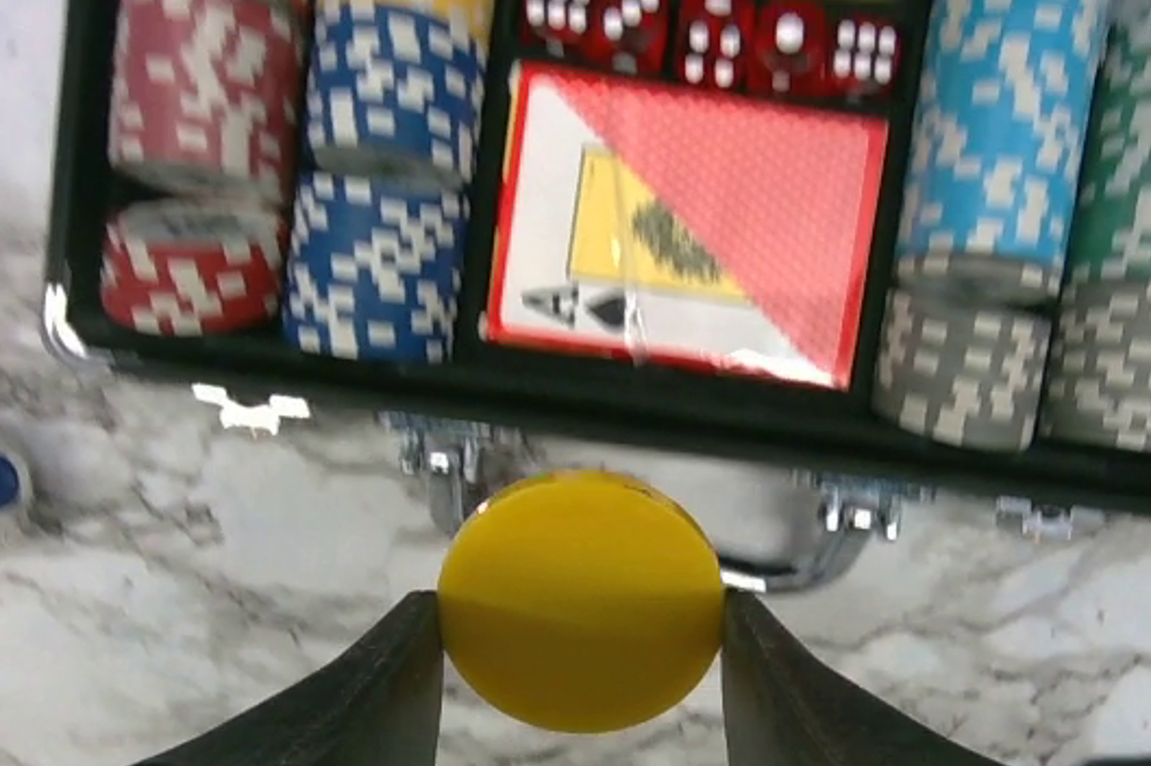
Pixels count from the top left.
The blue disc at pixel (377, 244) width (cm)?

About 3.8 cm.

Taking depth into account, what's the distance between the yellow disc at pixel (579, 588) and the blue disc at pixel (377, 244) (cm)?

It comes to 9.5 cm.

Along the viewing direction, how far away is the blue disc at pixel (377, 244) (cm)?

It's roughly 18.8 cm from the lens.

